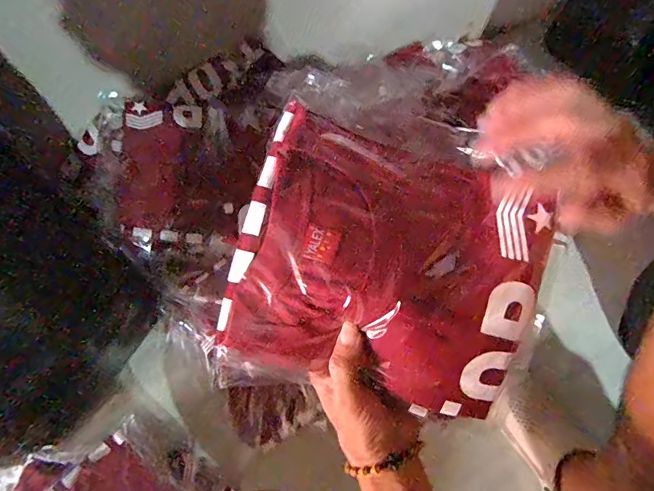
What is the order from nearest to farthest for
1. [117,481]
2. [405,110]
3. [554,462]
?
[117,481]
[554,462]
[405,110]

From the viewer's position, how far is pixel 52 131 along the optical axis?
0.60 metres

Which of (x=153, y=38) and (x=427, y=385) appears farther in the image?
(x=153, y=38)

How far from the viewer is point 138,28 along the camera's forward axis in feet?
2.04

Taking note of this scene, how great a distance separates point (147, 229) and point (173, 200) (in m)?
0.06

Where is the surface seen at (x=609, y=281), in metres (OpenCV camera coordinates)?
(0.469, 0.059, 0.705)

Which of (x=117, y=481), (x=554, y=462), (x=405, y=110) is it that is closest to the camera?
(x=117, y=481)

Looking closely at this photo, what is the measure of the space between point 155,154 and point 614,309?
2.567 feet

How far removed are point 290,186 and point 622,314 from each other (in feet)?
2.21

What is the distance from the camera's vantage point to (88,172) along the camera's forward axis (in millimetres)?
618

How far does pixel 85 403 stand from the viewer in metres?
0.61

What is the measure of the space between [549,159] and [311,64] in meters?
0.63

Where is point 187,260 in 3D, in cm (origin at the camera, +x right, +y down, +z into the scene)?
(-20.9, 2.3, 63.3)

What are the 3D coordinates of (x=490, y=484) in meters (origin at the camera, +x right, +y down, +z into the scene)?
(0.247, 0.362, 0.643)

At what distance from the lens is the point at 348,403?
32.2 cm

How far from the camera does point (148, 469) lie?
0.54 meters

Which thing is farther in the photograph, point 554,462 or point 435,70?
point 435,70

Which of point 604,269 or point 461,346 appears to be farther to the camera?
point 604,269

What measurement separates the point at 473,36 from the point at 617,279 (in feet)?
2.05

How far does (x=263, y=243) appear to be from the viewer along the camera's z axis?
30.6cm

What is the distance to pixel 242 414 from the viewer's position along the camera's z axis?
2.158 ft

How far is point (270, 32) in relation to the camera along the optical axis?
762 mm

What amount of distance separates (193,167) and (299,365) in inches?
16.47
